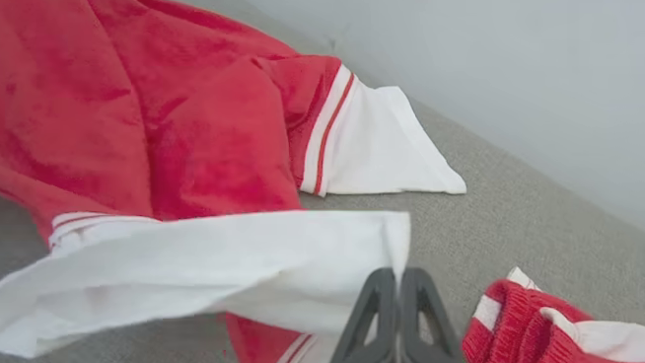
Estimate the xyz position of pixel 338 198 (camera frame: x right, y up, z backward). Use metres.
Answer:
(0.010, -0.011, -0.310)

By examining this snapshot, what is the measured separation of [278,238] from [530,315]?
187mm

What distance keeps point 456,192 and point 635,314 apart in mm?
154

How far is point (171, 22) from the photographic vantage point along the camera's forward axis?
1.179ft

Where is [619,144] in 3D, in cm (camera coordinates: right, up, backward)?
(32.2, 4.3, -48.8)

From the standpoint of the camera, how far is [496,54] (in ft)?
1.712

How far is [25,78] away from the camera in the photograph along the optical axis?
12.06 inches

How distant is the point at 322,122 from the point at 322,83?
35 mm

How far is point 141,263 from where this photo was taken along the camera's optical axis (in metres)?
0.120

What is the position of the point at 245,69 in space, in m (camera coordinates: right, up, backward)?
(-0.044, 0.065, -0.305)

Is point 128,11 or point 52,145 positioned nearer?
point 52,145

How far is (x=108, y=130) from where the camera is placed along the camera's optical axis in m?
0.290

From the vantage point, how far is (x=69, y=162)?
0.895 feet

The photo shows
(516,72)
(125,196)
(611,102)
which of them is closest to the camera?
(125,196)

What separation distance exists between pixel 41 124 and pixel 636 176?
535 mm

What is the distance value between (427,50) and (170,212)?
402 millimetres

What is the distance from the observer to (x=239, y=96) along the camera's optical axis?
0.959 feet

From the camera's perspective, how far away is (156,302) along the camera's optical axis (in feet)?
0.390

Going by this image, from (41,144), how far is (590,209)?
380 mm

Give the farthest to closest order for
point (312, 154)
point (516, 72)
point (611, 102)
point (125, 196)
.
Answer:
point (516, 72) > point (611, 102) > point (312, 154) > point (125, 196)

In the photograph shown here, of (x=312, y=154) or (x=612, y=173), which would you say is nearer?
(x=312, y=154)

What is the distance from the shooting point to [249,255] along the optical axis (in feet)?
0.367

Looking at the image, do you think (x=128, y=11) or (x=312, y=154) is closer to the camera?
(x=312, y=154)
